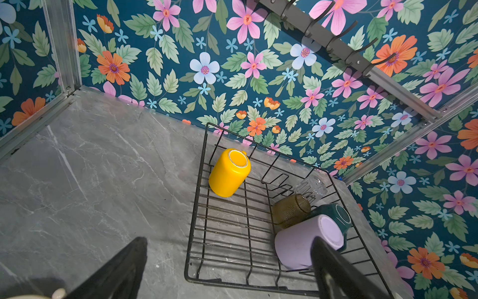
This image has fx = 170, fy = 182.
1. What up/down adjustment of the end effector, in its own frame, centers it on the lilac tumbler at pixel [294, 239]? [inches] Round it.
The gripper should go 9 inches down.
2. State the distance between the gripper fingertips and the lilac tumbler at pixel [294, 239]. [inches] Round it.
13 inches from the fingertips.
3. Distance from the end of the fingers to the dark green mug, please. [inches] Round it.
It's 16 inches.
